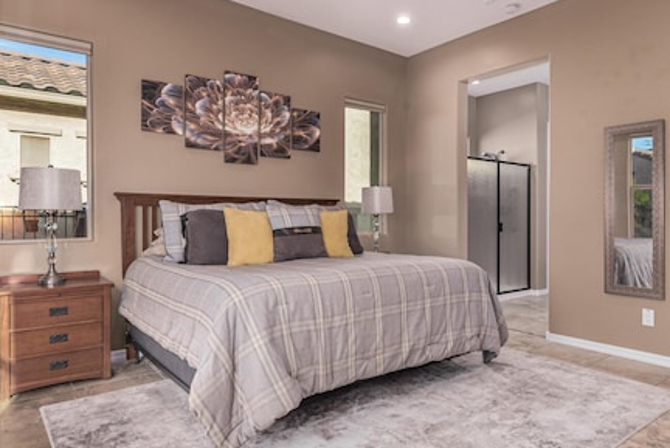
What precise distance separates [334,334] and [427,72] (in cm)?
377

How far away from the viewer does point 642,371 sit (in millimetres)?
3098

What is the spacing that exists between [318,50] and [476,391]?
359 centimetres

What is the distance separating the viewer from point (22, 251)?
352 cm

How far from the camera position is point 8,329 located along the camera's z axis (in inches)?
120

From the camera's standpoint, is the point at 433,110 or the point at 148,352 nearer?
the point at 148,352

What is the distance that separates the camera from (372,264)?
9.71ft

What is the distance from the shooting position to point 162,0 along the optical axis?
159 inches

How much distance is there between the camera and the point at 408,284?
2836 millimetres

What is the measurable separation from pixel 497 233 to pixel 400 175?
5.51 ft

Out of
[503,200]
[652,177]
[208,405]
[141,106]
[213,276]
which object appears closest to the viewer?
[208,405]

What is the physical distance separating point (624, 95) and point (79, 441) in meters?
4.08

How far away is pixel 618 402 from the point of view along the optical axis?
8.46 ft

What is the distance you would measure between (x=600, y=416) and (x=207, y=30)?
4.07 m

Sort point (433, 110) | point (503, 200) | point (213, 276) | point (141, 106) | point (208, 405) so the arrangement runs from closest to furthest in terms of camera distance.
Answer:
point (208, 405)
point (213, 276)
point (141, 106)
point (433, 110)
point (503, 200)

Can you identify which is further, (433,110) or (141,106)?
(433,110)

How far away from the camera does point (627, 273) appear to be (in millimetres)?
3438

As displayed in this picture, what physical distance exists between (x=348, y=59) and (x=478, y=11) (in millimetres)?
1462

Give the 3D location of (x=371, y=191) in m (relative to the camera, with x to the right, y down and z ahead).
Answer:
(0.38, -0.33, 4.79)

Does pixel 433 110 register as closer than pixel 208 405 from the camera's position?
No

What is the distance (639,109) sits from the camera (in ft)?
11.0

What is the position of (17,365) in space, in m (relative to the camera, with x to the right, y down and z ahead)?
(-1.81, 0.82, 3.07)

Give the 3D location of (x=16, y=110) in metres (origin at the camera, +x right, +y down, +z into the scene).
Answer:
(-2.12, -0.77, 3.55)
